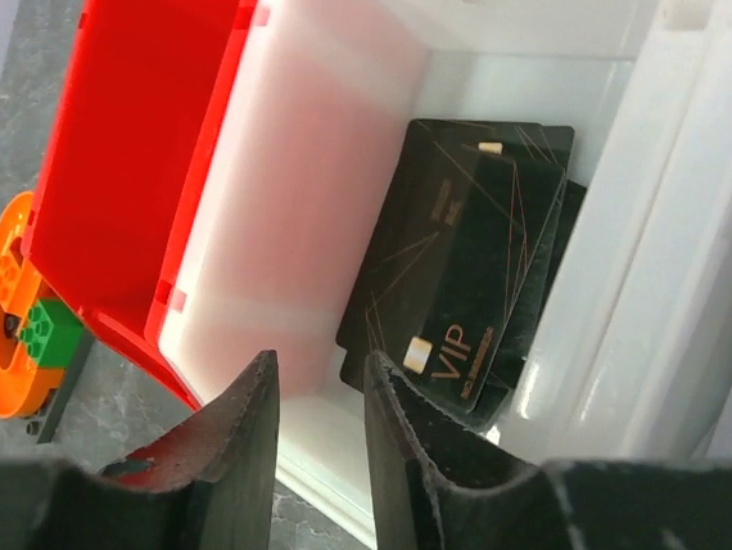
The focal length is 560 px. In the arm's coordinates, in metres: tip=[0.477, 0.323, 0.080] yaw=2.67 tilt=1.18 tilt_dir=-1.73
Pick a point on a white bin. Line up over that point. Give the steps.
White bin: pixel (687, 77)
Where the gripper would land: (424, 370)
Error right in the picture ≈ 0.089 m
Error up in the picture ≈ 0.051 m
Picture right, in the arm's axes = (cos(yaw), sin(yaw)) = (cos(2.67), sin(2.67)) = (-0.891, 0.454)
Picture up, in the arm's axes = (-sin(yaw), cos(yaw)) = (-0.454, -0.891)
Move = error right * picture right + error up * picture up = 0.089 * (-0.891, 0.454) + 0.051 * (-0.454, -0.891) = (-0.102, -0.005) m
New position = tip + move = (0.477, 0.323) + (-0.102, -0.005) = (0.375, 0.318) m
Distance to move = sqrt((-0.102)^2 + (-0.005)^2) = 0.102 m
Lined up before the move (within 0.02 m)? 0.102 >= 0.02, so no
